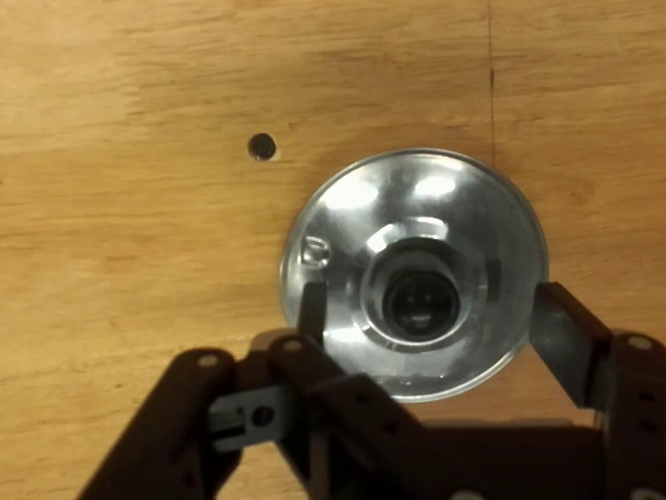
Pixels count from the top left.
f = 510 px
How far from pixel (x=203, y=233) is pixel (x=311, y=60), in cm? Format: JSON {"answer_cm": 7.1}
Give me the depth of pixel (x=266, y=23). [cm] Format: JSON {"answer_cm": 16.6}
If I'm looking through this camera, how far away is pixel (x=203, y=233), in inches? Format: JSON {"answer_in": 7.3}
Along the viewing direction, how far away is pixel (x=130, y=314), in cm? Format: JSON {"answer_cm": 19.3}
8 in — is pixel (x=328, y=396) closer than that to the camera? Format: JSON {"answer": true}
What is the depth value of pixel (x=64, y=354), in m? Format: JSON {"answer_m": 0.197}
